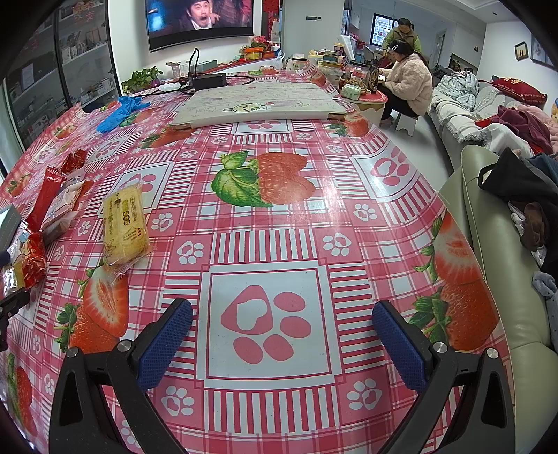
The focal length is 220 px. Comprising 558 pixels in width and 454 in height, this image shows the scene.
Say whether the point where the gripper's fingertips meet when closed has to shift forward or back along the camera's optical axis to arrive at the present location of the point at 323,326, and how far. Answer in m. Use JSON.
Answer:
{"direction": "back", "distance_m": 0.025}

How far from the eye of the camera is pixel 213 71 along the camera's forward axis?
1.819 m

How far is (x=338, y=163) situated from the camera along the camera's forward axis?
7.43 inches

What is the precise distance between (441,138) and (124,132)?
1960 mm

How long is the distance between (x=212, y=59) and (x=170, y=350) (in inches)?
116.07

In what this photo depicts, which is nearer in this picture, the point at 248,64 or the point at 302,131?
the point at 302,131

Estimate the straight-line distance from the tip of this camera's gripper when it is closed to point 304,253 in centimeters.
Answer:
3.1

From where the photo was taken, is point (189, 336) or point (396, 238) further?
point (396, 238)

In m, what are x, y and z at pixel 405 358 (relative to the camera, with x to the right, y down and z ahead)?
(0.050, 0.048, 0.066)

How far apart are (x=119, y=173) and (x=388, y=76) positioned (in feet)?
6.379

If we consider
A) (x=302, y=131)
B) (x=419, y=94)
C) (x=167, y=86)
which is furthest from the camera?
(x=419, y=94)

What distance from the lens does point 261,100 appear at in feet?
0.899

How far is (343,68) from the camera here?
85.2 cm

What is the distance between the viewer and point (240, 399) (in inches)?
3.21

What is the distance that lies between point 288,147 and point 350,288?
15.3 cm

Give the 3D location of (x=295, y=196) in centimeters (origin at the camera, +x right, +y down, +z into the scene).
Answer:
(1.1, -3.2, 16.1)

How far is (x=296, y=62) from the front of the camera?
993 millimetres

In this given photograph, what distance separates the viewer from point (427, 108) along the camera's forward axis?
1224 mm

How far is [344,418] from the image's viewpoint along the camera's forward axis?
0.243ft

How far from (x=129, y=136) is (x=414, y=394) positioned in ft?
1.413

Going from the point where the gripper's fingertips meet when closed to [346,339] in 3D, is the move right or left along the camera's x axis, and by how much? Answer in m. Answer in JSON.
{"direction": "right", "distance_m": 0.033}

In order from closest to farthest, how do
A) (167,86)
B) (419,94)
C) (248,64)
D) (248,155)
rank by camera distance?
1. (248,155)
2. (167,86)
3. (419,94)
4. (248,64)

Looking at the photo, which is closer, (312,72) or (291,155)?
(291,155)

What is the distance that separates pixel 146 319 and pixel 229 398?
0.066m

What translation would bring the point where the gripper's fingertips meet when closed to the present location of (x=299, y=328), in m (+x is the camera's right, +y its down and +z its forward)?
(0.009, 0.010, -0.025)

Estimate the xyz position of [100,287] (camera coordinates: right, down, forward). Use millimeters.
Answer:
(-128, 35, 110)

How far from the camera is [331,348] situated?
0.098m
